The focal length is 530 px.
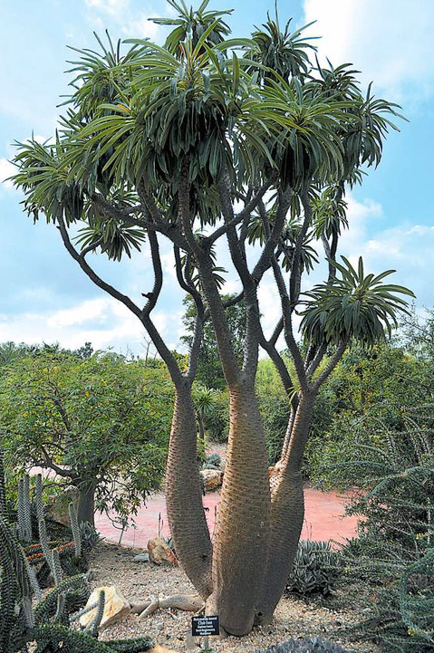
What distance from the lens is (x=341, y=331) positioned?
4628 millimetres

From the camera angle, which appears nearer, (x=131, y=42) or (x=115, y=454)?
(x=131, y=42)

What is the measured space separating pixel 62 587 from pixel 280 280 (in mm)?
3090

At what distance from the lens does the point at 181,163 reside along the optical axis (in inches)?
141

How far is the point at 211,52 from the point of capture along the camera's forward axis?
10.4 feet

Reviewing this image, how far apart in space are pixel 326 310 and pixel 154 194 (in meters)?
1.81

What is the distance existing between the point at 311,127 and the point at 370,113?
1592 millimetres

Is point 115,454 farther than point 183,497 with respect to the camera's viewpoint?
Yes

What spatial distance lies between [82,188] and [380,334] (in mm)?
2813

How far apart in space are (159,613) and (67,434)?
2591 millimetres

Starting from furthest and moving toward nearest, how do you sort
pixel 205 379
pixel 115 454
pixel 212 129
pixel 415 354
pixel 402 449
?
1. pixel 205 379
2. pixel 415 354
3. pixel 115 454
4. pixel 402 449
5. pixel 212 129

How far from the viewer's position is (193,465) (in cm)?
459

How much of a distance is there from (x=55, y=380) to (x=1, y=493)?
3.88 m

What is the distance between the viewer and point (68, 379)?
20.9 feet

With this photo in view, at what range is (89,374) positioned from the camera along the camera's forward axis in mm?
6474

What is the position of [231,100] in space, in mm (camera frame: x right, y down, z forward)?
(92, -1432, 3332)

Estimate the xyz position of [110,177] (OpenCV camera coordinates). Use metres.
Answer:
(-0.84, -1.18, 4.17)

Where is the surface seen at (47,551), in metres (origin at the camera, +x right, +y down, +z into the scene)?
(-0.98, 1.30, 3.07)

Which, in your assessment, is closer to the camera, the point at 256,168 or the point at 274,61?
the point at 256,168

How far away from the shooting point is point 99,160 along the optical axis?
13.2 ft

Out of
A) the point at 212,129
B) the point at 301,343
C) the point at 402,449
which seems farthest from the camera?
the point at 301,343

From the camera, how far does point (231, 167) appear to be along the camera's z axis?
3.45 m

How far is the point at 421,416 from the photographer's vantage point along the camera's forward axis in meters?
4.99
